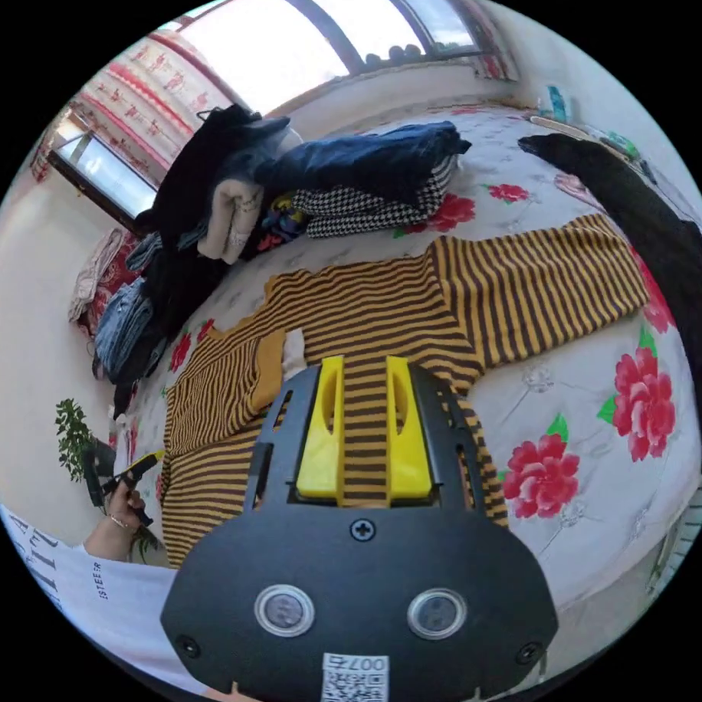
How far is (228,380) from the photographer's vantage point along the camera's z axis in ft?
1.202

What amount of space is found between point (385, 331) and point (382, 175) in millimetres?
225

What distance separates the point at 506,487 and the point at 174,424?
0.681 m

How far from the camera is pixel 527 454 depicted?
0.505ft

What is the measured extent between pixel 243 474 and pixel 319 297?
31.1 cm

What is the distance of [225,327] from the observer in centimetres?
50.3

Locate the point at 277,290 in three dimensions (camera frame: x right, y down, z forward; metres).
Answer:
(-0.145, -0.121, 0.402)

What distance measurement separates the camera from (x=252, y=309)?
0.472m

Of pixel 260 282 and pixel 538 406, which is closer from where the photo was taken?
pixel 538 406

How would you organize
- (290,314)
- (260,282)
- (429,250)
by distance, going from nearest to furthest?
(429,250), (290,314), (260,282)

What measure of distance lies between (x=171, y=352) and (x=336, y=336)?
781mm

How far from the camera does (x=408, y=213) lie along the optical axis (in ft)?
1.086

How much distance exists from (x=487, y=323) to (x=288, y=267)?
43.2cm

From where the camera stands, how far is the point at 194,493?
30.5 cm

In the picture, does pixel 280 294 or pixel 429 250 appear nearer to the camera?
pixel 429 250

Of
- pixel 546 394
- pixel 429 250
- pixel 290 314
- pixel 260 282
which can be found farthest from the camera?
pixel 260 282

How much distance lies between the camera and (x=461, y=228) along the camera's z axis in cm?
30.9

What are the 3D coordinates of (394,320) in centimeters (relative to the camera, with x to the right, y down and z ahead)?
(5.6, -4.0, 27.4)

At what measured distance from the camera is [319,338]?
31.1 centimetres

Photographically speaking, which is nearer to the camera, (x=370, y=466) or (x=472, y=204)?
(x=370, y=466)

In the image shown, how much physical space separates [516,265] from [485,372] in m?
0.163

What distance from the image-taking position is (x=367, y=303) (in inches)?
12.02

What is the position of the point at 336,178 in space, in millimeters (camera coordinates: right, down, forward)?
(-23, -272, 278)
